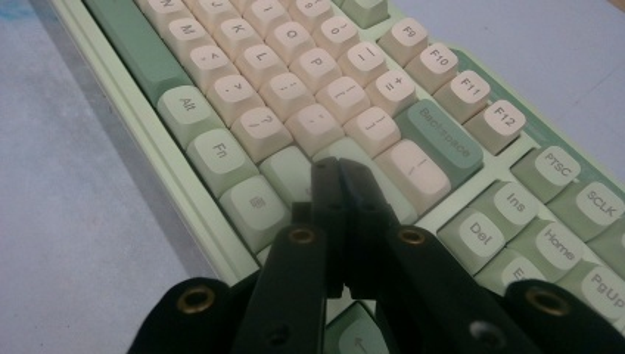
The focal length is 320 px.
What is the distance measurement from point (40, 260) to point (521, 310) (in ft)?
0.468

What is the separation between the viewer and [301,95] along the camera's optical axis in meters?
0.127

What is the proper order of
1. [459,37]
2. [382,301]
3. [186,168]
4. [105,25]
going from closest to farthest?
1. [382,301]
2. [186,168]
3. [105,25]
4. [459,37]

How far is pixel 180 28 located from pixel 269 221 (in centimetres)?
9.3

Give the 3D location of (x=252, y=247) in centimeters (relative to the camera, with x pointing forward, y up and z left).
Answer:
(10.3, -2.3, 1.9)

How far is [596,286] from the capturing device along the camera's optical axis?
4.13 inches

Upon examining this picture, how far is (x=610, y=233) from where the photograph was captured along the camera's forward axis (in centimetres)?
11.6

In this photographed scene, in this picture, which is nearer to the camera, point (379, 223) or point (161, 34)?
point (379, 223)

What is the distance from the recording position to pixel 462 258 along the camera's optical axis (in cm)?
11.1

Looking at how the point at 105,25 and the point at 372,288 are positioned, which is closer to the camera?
the point at 372,288

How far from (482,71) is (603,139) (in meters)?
0.109

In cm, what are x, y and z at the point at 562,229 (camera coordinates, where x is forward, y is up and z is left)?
(11.2, -1.8, -8.8)

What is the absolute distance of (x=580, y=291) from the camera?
4.13 inches

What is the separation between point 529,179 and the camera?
4.91 inches

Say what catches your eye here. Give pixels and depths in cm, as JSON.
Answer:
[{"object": "Backspace key", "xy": [441, 139], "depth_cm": 12.4}]

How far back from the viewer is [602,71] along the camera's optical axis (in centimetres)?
22.9

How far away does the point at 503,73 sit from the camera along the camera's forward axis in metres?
0.209

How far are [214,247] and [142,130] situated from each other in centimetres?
5.4
